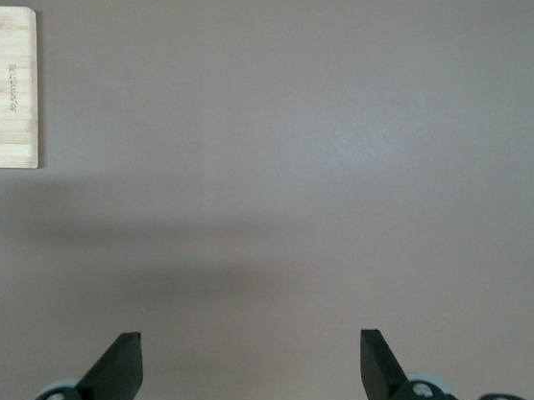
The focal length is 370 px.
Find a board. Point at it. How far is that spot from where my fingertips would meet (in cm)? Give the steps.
Where the fingertips would meet: pixel (251, 336), depth ≈ 16.4 cm
Board: pixel (1, 32), depth ≈ 55.2 cm
Forward = object depth − fingertip depth = 55.2 − 16.4 = 38.8 cm
Right of the fingertips ≈ -40.1 cm
Down from the fingertips ≈ -31.3 cm
Straight-line distance = √(forward² + right² + down²) = √(38.8² + (-40.1)² + (-31.3)²) = 64.0 cm
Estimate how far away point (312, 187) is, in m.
0.570
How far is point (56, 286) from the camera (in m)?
0.589
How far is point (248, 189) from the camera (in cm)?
57.2
